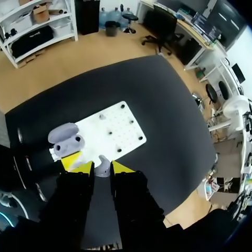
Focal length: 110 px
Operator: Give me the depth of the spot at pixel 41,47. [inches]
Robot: Approximately 40.0 inches.
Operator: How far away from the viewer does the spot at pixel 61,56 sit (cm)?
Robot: Approximately 118.6 centimeters.
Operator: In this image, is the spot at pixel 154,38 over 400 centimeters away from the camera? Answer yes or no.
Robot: No.
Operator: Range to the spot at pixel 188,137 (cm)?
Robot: Approximately 43.1 centimeters.
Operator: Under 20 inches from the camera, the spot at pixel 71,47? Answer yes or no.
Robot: No.
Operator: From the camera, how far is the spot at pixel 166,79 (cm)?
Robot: Approximately 47.7 centimeters.
